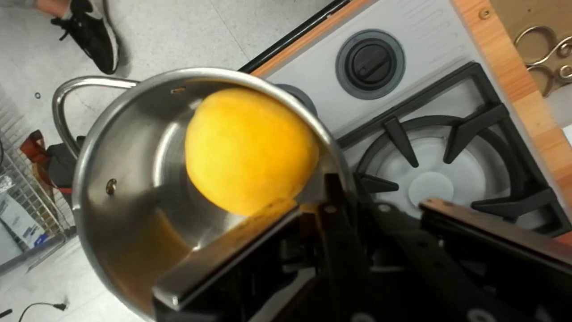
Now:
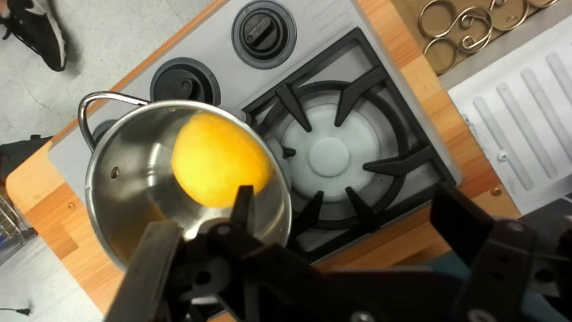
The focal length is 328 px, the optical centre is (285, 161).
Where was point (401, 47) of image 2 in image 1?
[516, 81]
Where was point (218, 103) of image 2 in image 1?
hidden
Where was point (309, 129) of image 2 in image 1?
[416, 165]
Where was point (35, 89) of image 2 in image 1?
[82, 91]
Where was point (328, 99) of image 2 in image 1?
[433, 132]
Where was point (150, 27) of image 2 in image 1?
[197, 34]
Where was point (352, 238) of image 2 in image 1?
hidden
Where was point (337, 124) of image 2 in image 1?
[447, 160]
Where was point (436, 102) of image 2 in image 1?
[549, 138]
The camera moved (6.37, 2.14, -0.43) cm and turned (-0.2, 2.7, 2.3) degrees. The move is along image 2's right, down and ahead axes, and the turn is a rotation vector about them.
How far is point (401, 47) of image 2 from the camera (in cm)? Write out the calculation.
Same point in image 1: (516, 81)
Lens distortion: small
Without the rotation = (516, 81) rotated by (0.2, -2.7, -2.3) degrees = (491, 74)
Shift in x = 491 - 401 = 90 px
Pixels from centre = 491 - 285 = 206 px
Depth = (focal length * move right - pixels from centre * move ahead) / shift = (328 * 6.37 - 206 * (-0.43)) / 90 = (2089.36 - (-88.58)) / 90 = 2177.94 / 90 = 24.2 cm
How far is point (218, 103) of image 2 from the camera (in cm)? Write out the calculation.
Same point in image 1: hidden, so can't triangulate
Depth ≈ 26.1 cm
